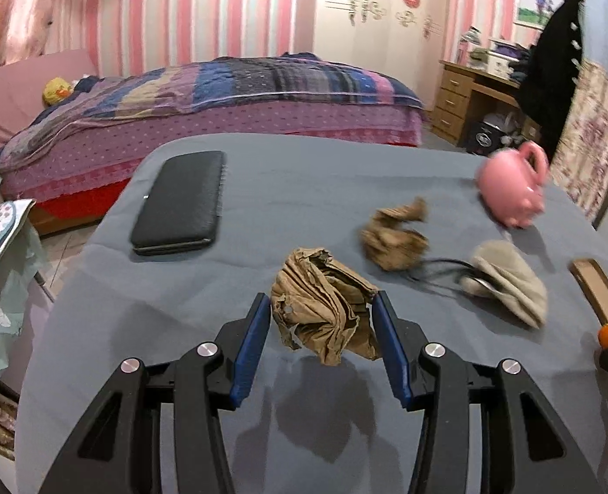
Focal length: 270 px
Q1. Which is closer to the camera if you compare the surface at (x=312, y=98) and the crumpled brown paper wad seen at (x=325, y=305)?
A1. crumpled brown paper wad seen at (x=325, y=305)

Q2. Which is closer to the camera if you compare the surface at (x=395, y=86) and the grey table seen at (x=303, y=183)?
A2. grey table seen at (x=303, y=183)

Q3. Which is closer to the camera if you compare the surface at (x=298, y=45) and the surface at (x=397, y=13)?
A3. surface at (x=397, y=13)

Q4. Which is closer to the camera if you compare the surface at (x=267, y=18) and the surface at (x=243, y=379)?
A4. surface at (x=243, y=379)

